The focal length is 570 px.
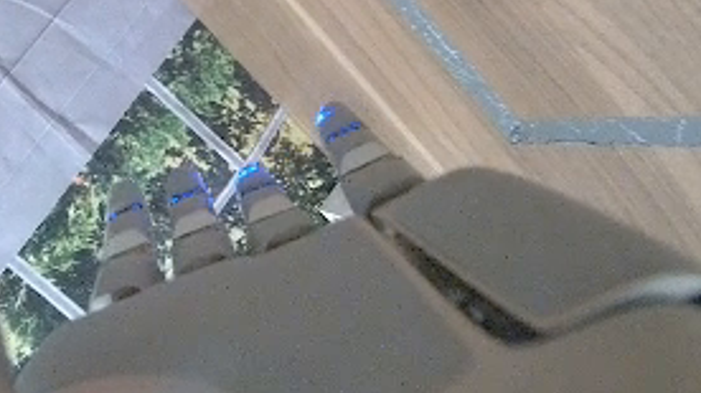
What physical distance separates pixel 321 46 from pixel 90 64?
8.63 inches

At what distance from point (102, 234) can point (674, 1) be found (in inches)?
16.84

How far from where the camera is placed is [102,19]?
478mm

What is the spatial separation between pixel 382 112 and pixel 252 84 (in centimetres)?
16.9

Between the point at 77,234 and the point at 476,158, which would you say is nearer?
the point at 476,158

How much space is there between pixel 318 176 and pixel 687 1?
399 mm

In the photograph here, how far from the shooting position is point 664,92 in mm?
281

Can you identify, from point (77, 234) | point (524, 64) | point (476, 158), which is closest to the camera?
point (524, 64)

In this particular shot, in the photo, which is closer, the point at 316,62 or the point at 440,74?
the point at 440,74

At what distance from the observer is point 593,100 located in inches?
12.21

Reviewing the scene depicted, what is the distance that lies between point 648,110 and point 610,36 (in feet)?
0.137

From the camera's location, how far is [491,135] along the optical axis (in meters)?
0.387

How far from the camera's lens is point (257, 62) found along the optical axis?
521 millimetres

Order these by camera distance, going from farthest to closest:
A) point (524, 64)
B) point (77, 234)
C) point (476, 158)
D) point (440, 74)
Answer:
point (77, 234) > point (476, 158) > point (440, 74) > point (524, 64)

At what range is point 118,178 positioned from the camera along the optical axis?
493 millimetres

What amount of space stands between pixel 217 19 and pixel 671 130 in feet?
1.132

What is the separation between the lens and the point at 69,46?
46.3 centimetres

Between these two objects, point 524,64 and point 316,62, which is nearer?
point 524,64

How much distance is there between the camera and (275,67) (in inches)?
19.78

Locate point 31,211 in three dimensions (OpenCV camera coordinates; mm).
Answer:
(-279, 15, 453)

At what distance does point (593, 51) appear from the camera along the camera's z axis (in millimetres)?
283

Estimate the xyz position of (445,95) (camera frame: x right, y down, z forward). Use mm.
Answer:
(54, -60, 381)

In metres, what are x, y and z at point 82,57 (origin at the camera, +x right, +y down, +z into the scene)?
(-0.242, -0.116, 0.469)
